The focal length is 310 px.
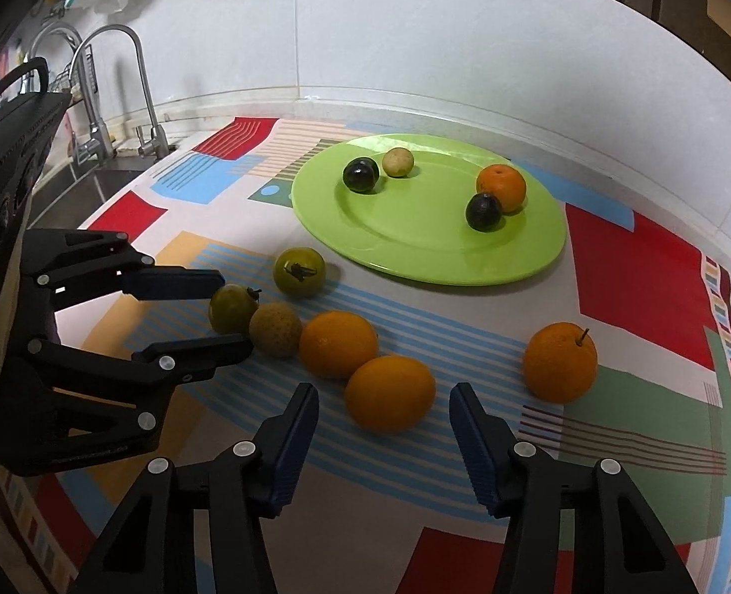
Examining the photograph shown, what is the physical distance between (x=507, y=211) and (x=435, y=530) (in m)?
0.221

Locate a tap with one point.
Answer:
[145, 82]

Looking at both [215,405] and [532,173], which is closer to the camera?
[215,405]

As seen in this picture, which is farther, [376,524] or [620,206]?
[620,206]

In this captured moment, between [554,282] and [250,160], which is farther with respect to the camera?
[250,160]

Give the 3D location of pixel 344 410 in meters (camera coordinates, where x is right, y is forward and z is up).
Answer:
(-0.010, 0.133, -0.051)

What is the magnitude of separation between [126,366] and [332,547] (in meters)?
0.106

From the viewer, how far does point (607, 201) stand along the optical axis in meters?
0.247

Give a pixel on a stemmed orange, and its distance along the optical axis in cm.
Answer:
[560, 362], 11.5 cm

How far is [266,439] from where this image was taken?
0.079 m

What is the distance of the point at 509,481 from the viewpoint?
6.2 centimetres

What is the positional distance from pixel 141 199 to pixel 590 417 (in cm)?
42.0

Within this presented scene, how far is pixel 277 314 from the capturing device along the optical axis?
0.141 metres

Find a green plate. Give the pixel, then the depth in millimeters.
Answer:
(530,253), 181 millimeters

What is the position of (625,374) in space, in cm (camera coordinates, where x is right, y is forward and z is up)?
(16.2, 13.7, -4.8)

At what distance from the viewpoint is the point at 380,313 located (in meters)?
0.168

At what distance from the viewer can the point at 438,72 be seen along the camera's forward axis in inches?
10.19

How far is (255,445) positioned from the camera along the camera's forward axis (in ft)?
0.242

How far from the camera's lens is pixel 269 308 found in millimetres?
144

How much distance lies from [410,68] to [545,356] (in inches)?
12.40
